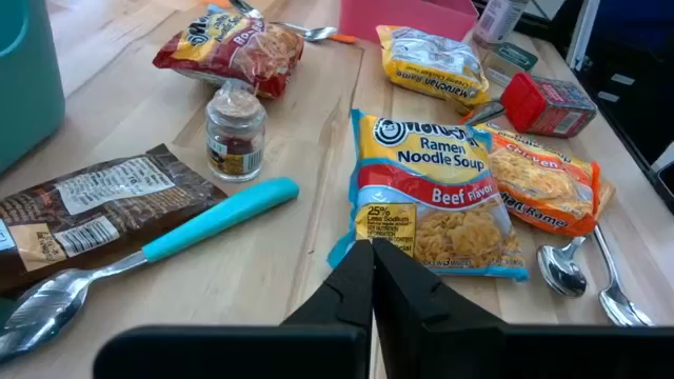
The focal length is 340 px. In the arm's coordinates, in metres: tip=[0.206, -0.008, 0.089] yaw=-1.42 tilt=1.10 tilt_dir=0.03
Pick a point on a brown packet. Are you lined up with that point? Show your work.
Brown packet: pixel (82, 219)
Going straight down, the gripper lands at: (315, 353)
Offset right in the picture: about -0.135 m
Offset up in the picture: about 0.053 m
Picture right, in the arm's axes = (cos(yaw), sin(yaw)) = (cos(-1.42), sin(-1.42)) = (0.150, -0.989)
Picture up, in the arm's axes = (-sin(yaw), cos(yaw)) = (0.989, 0.150)
Move = offset right * picture right + offset up * picture up = -0.135 * (0.150, -0.989) + 0.053 * (0.989, 0.150) = (0.032, 0.141) m
Target = tip + move = (0.206, -0.008) + (0.032, 0.141) = (0.238, 0.133) m
Distance to move = sqrt(0.032^2 + 0.141^2) = 0.145 m
Lined up (within 0.02 m)? 0.145 >= 0.02, so no
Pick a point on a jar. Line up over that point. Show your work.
Jar: pixel (235, 110)
Going straight down, the gripper lands at: (315, 353)
Offset right in the picture: about -0.067 m
Offset up in the picture: about 0.125 m
Picture right, in the arm's axes = (cos(yaw), sin(yaw)) = (cos(-1.42), sin(-1.42)) = (0.150, -0.989)
Picture up, in the arm's axes = (-sin(yaw), cos(yaw)) = (0.989, 0.150)
Move = offset right * picture right + offset up * picture up = -0.067 * (0.150, -0.989) + 0.125 * (0.989, 0.150) = (0.114, 0.085) m
Target = tip + move = (0.206, -0.008) + (0.114, 0.085) = (0.320, 0.077) m
Distance to move = sqrt(0.114^2 + 0.085^2) = 0.142 m
Lined up before the move (within 0.02 m)? 0.142 >= 0.02, so no
